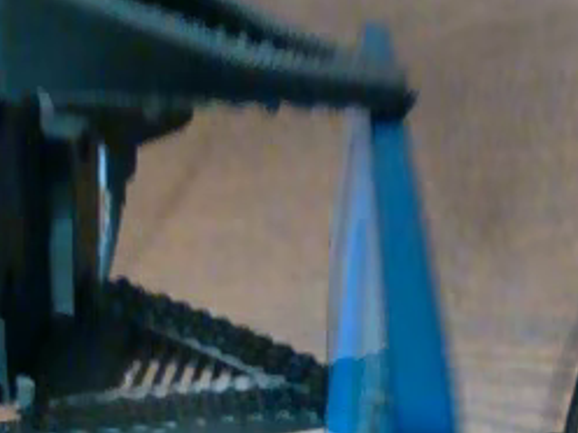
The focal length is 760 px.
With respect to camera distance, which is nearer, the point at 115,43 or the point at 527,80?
the point at 115,43

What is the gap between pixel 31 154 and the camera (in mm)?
173

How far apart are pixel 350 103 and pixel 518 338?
172 mm

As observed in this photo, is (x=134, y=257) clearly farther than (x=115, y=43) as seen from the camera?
Yes

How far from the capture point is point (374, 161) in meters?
0.127

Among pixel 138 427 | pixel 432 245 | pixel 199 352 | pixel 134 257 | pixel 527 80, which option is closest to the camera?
pixel 138 427

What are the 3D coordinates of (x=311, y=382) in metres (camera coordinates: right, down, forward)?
(0.005, 0.040, 0.186)

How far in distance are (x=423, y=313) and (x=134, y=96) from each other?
6.6 centimetres

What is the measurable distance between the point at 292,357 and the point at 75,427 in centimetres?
5.5

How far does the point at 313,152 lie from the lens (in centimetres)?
36.4

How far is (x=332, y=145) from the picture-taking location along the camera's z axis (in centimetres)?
35.6

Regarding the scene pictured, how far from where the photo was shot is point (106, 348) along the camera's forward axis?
19.5cm

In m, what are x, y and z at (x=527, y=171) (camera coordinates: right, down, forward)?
(0.091, -0.017, 0.287)

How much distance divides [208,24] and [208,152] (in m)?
0.261

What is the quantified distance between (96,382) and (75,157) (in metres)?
0.055

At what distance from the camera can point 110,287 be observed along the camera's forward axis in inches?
8.51

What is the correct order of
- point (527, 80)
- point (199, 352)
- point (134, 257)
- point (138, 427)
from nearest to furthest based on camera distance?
point (138, 427) < point (199, 352) < point (527, 80) < point (134, 257)

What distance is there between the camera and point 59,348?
7.61 inches

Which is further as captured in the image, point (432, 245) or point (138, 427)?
point (432, 245)

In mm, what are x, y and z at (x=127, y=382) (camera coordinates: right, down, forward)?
(-39, 40, 185)

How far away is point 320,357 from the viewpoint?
0.343 m

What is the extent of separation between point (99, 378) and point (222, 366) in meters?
0.031

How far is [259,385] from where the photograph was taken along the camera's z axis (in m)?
0.187
